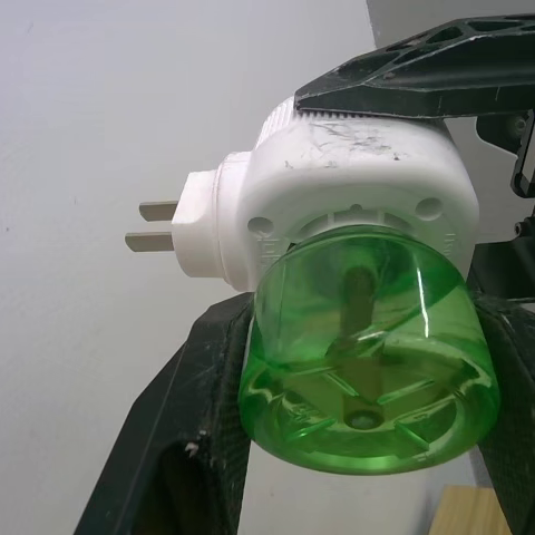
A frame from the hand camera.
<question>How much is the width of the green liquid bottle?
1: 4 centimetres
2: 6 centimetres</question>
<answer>1</answer>
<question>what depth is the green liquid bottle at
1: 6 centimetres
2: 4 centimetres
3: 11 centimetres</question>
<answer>1</answer>
